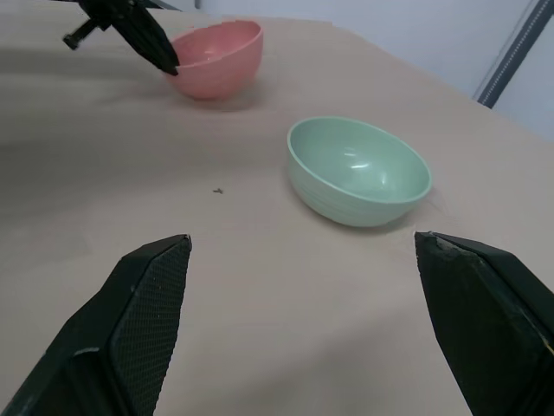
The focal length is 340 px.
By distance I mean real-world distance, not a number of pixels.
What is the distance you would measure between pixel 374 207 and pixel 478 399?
187 mm

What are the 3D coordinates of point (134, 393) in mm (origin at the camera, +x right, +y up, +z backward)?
(-26, -34, -63)

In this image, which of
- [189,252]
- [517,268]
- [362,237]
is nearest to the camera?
[517,268]

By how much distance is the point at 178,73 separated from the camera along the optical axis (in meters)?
0.369

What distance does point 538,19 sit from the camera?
73.9 centimetres

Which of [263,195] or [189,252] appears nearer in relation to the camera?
[189,252]

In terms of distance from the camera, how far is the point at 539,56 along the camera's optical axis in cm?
75.3

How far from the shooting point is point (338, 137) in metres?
0.330

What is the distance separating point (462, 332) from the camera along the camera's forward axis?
0.075 meters

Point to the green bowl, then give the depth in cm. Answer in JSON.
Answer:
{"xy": [358, 173], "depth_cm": 33.6}

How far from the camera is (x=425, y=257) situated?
0.094m

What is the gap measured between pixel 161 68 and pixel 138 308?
35.6 cm

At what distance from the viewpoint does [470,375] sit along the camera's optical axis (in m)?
0.072

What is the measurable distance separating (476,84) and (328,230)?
2.587ft

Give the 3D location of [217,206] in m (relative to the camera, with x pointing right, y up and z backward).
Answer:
(-0.044, 0.001, -0.276)

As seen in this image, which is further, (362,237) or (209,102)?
(209,102)

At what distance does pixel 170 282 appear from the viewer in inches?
3.32

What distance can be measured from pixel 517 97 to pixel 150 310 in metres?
0.978
